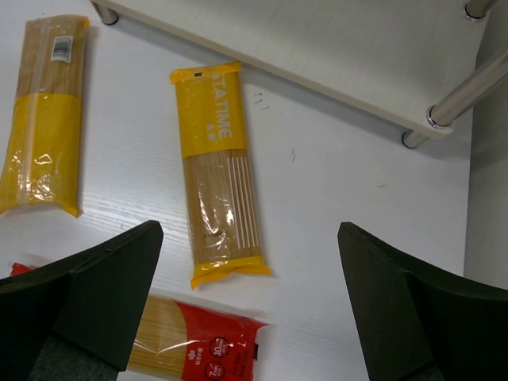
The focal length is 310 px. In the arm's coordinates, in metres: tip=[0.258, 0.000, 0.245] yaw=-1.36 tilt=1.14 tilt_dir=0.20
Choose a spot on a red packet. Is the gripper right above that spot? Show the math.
Red packet: pixel (198, 341)
Spot straight below the gripper: (252, 254)
Gap right in the picture ≈ -0.054 m
Gap up in the picture ≈ -0.090 m
Picture right, in the arm's axes = (cos(yaw), sin(yaw)) = (cos(-1.36), sin(-1.36)) = (0.209, -0.978)
Picture up, in the arm's axes = (-sin(yaw), cos(yaw)) = (0.978, 0.209)
Move = gap right × picture right + gap up × picture up = -0.054 × (0.209, -0.978) + (-0.090) × (0.978, 0.209) = (-0.099, 0.034) m
New position = tip + move = (0.258, 0.000) + (-0.099, 0.034) = (0.159, 0.034) m
Length of the move = √((-0.099)² + 0.034²) = 0.105 m
Lined up (within 0.02 m)? 0.105 ≥ 0.02, so no
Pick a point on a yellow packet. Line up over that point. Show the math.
Yellow packet: pixel (218, 182)
Spot straight below the gripper: (252, 254)
Gap right in the picture ≈ -0.040 m
Gap up in the picture ≈ 0.083 m
Picture right, in the arm's axes = (cos(yaw), sin(yaw)) = (cos(-1.36), sin(-1.36)) = (0.209, -0.978)
Picture up, in the arm's axes = (-sin(yaw), cos(yaw)) = (0.978, 0.209)
Move = gap right × picture right + gap up × picture up = -0.040 × (0.209, -0.978) + 0.083 × (0.978, 0.209) = (0.073, 0.056) m
New position = tip + move = (0.258, 0.000) + (0.073, 0.056) = (0.331, 0.056) m
Length of the move = √(0.073² + 0.056²) = 0.092 m
Already lined up (within 0.02 m)? 0.092 ≥ 0.02, so no
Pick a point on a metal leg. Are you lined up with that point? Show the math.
Metal leg: pixel (468, 91)
Spot straight below the gripper: (252, 254)
Gap right in the picture ≈ 0.204 m
Gap up in the picture ≈ 0.146 m
Picture right, in the arm's axes = (cos(yaw), sin(yaw)) = (cos(-1.36), sin(-1.36)) = (0.209, -0.978)
Picture up, in the arm's axes = (-sin(yaw), cos(yaw)) = (0.978, 0.209)
Move = gap right × picture right + gap up × picture up = 0.204 × (0.209, -0.978) + 0.146 × (0.978, 0.209) = (0.185, -0.169) m
New position = tip + move = (0.258, 0.000) + (0.185, -0.169) = (0.443, -0.169) m
Length of the move = √(0.185² + (-0.169)²) = 0.251 m
Lined up (within 0.02 m)? 0.251 ≥ 0.02, so no
